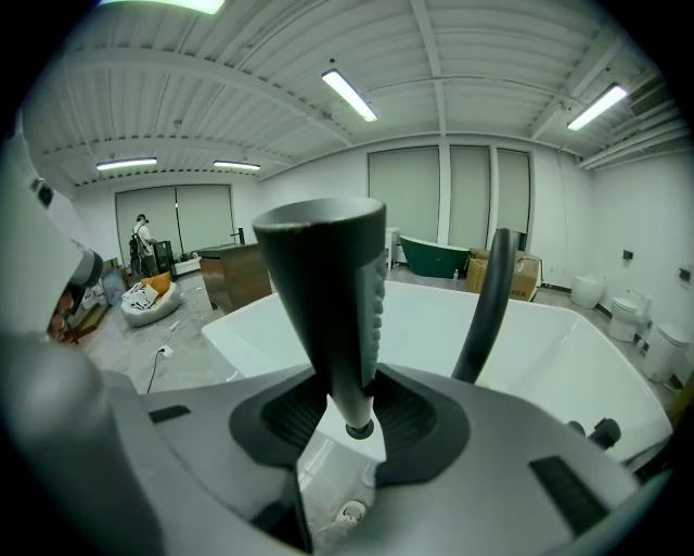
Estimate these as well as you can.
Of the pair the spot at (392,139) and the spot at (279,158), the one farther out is the spot at (279,158).
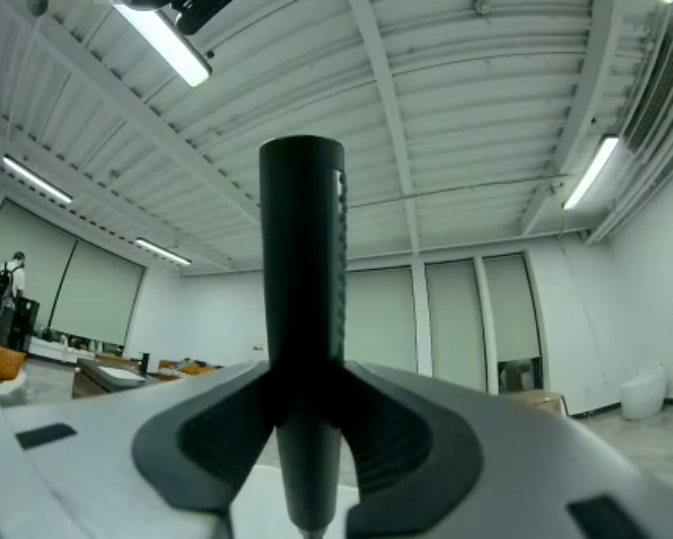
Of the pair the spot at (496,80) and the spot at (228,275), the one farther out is the spot at (228,275).
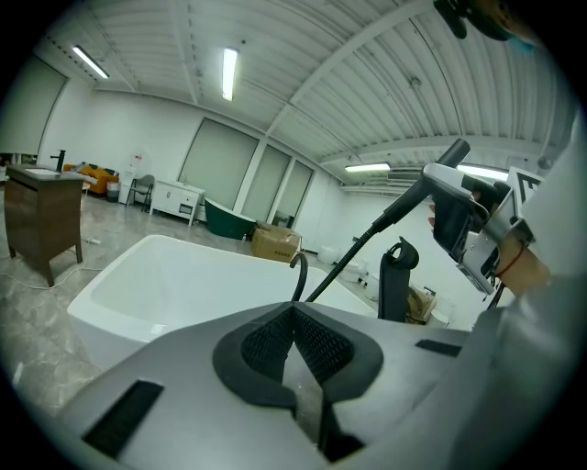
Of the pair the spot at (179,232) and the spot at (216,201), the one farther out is the spot at (216,201).
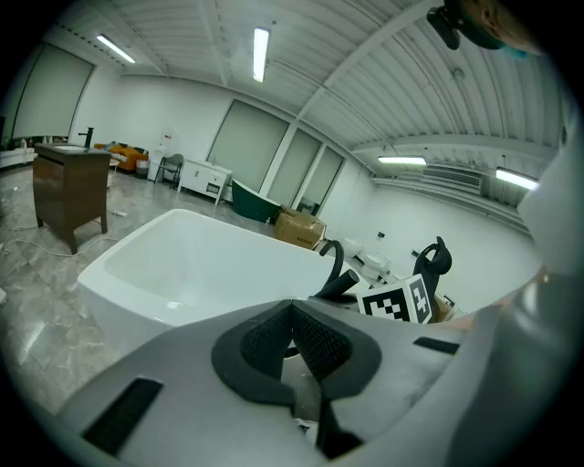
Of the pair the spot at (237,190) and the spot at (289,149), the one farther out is the spot at (289,149).
